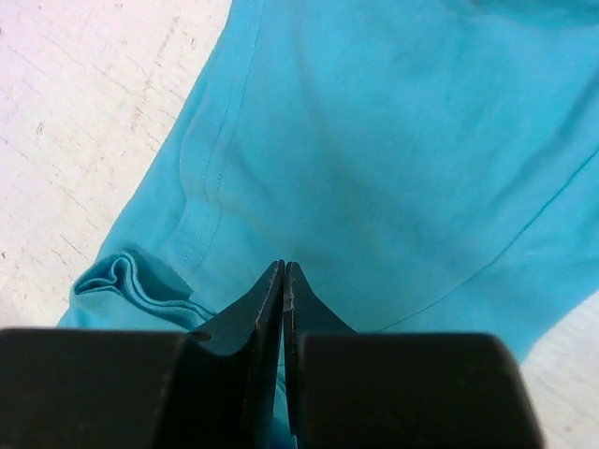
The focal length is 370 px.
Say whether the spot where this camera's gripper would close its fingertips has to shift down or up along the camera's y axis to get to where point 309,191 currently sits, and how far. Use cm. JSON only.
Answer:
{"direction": "up", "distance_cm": 3.5}

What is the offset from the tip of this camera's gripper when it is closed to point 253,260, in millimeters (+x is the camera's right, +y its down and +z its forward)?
(-16, -2, 26)

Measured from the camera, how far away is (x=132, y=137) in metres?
0.20

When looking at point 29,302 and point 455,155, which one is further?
point 29,302

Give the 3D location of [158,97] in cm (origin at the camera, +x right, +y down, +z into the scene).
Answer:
(-7.6, -7.1, 19.5)

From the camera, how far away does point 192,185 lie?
0.586 feet

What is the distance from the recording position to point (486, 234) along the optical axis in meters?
0.15

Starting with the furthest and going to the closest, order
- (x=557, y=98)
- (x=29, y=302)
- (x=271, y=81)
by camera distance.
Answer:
(x=29, y=302)
(x=271, y=81)
(x=557, y=98)

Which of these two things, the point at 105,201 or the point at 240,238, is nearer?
the point at 240,238

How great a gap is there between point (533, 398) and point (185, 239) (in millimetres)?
177

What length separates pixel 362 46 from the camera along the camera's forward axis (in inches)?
6.20

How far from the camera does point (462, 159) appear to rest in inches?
6.04

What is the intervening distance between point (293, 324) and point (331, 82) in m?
0.12

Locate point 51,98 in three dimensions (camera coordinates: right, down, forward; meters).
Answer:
(-0.144, -0.076, 0.211)

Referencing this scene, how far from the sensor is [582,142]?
141 mm

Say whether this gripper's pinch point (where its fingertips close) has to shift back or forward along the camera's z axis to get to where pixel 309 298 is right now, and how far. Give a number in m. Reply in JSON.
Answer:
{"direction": "back", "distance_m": 0.046}

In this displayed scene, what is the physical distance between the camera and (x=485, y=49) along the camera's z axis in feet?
0.48

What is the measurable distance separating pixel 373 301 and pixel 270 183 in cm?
7.3

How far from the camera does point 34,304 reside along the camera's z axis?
22.0 centimetres

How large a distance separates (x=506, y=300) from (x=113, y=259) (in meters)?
0.19

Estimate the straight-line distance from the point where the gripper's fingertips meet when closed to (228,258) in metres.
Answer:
0.04

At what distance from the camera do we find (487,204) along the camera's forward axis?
15.2 cm

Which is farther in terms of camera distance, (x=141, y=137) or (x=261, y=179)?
(x=141, y=137)

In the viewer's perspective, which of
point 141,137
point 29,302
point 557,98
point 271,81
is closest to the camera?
point 557,98

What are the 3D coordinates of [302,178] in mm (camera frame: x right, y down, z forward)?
(1, -24, 171)

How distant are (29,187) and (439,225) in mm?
231

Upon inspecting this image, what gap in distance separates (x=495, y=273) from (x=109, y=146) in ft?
0.68
